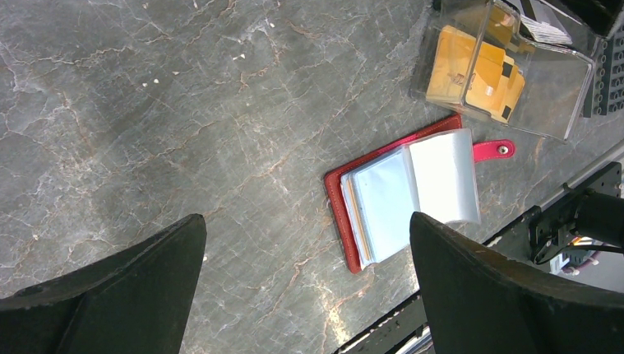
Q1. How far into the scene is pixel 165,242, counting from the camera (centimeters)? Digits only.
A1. 10.8

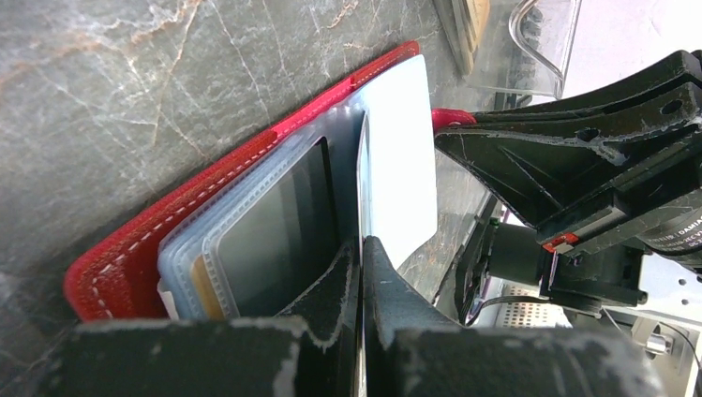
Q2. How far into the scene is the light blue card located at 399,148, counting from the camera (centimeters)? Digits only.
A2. 17.0

